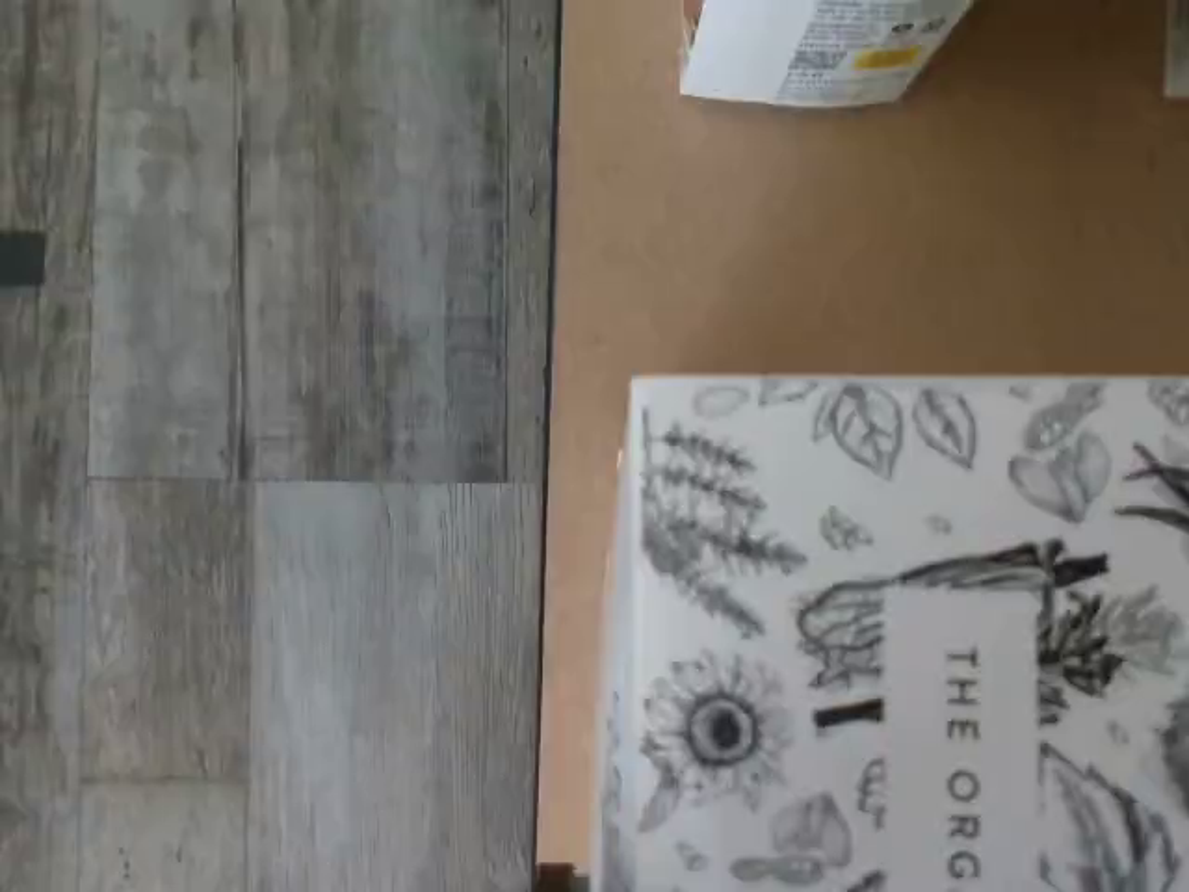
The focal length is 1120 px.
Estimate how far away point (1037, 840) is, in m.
0.107
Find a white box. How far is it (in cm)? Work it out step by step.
Pixel: (814, 54)
Opposite edges: (684, 53), (933, 53)
Size in pixels = 933 − 684 = 249 px
Real size ≈ 5.8 cm
Distance from the camera = focal length × real size / size in pixels = 1120 × 5.8 / 249 = 26.1 cm
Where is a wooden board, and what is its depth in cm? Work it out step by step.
Pixel: (171, 547)
Opposite edges: (164, 778), (169, 482)
Size in pixels = √((169 − 164)² + (778 − 482)²) = 296 px
Real size ≈ 9.5 cm
Distance from the camera = focal length × real size / size in pixels = 1120 × 9.5 / 296 = 35.9 cm
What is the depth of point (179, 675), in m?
0.363
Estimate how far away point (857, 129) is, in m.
0.296
